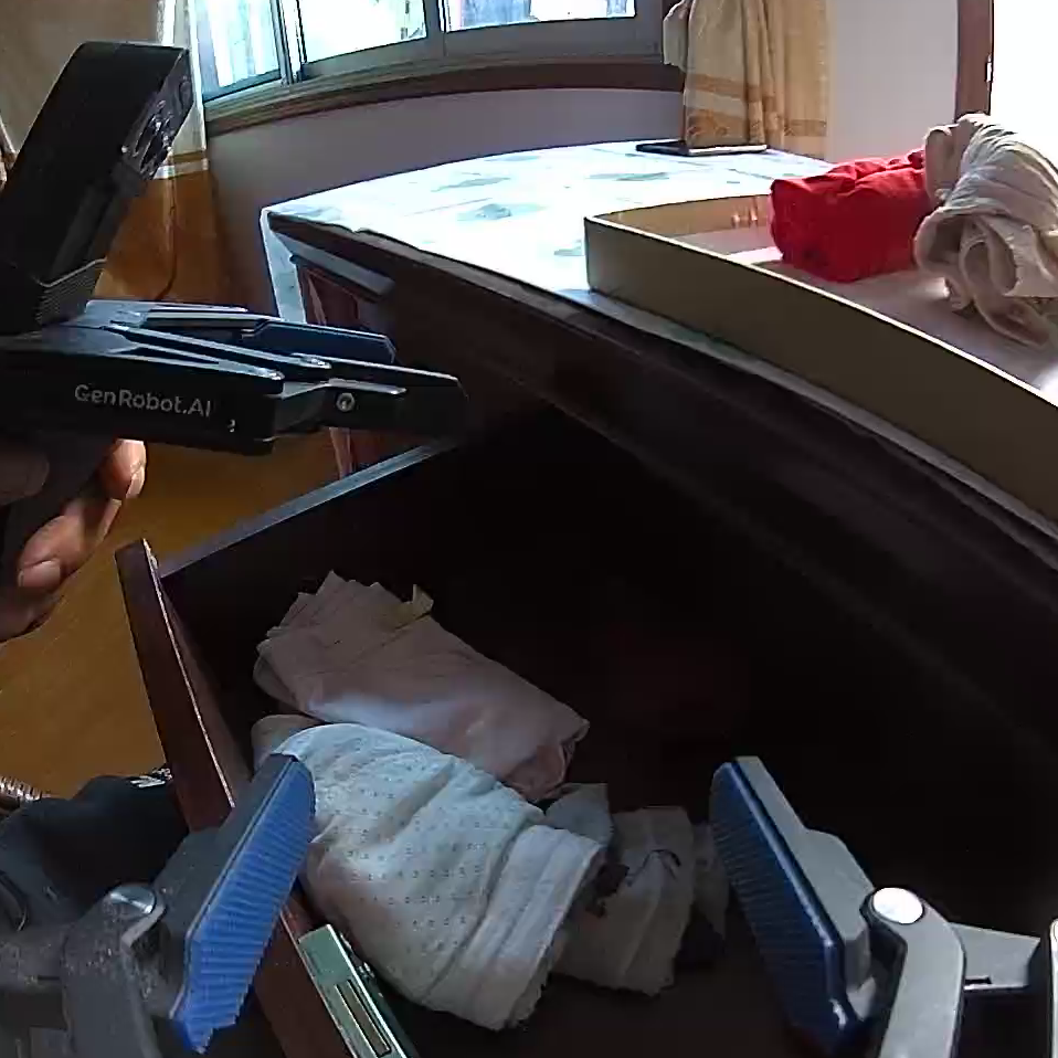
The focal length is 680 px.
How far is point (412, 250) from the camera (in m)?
0.34
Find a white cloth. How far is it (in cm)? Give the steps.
Position in the image: (350, 656)
Opposite edges: (282, 622), (582, 735)
Size in pixels = sqrt((582 - 282)^2 + (735 - 622)^2) = 321 px
Physical size: about 13.7 cm
Depth = focal length * physical size / size in pixels = 680 * 13.7 / 321 = 29.0 cm
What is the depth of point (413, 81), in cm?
118.9
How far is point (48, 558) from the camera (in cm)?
15.8
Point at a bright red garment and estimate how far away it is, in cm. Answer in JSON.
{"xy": [847, 222], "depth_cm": 24.4}
